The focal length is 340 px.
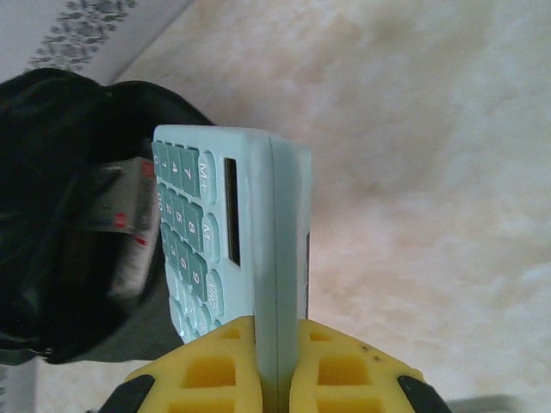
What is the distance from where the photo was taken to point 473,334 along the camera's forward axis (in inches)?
8.33

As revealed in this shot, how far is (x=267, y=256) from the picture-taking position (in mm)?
65

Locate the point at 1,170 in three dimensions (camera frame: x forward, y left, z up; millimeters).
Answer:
(217, 178, 26)

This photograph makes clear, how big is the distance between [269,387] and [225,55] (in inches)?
16.11

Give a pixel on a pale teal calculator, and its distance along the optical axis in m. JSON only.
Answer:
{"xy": [258, 224], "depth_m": 0.065}

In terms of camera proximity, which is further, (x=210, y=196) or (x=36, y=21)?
(x=36, y=21)

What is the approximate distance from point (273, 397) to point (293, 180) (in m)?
0.045

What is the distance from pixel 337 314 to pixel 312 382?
0.221m

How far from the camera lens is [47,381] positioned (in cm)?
60.6

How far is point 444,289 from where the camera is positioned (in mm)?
225

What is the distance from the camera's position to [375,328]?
25.0cm

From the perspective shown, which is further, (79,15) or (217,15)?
(79,15)

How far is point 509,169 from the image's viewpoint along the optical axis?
211 millimetres

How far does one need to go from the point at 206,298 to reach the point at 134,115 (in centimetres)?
21.7

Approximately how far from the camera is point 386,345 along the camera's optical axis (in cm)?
24.4

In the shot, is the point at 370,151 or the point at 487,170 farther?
the point at 370,151

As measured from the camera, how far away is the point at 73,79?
0.254 m

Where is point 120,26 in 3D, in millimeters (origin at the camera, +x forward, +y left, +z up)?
(530, 245, 291)
